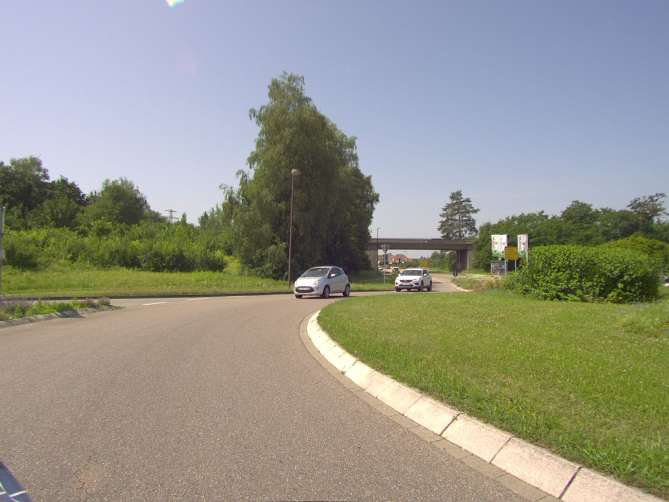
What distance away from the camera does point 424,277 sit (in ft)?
97.9

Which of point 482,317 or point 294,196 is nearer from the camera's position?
point 482,317

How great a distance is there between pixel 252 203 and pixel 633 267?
32909 mm

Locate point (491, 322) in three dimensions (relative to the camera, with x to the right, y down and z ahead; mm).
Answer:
(2933, 1298, 7989)

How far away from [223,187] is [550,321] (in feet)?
115

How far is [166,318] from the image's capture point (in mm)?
11118

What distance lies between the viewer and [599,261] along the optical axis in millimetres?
13088

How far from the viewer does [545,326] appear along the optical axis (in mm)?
7246

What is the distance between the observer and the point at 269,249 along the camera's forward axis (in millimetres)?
36679

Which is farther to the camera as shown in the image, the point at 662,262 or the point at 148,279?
the point at 148,279

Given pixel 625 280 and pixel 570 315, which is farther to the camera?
pixel 625 280

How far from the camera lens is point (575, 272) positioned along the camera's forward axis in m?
13.0

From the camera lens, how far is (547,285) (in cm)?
1333

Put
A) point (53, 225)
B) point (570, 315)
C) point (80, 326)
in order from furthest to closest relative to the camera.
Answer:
point (53, 225), point (80, 326), point (570, 315)

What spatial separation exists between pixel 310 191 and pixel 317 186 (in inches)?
44.8

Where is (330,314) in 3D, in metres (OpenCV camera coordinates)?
(-0.11, 1.43, 9.73)

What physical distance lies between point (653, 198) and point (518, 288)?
82.6m

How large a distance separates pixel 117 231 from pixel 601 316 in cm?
5556

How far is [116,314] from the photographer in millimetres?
12587

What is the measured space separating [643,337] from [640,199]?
88.0 meters

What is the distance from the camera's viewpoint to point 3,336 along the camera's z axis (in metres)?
8.40

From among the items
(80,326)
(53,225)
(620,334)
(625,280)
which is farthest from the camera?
(53,225)

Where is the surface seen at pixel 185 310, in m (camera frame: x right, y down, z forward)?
(-4.90, 1.89, 13.46)
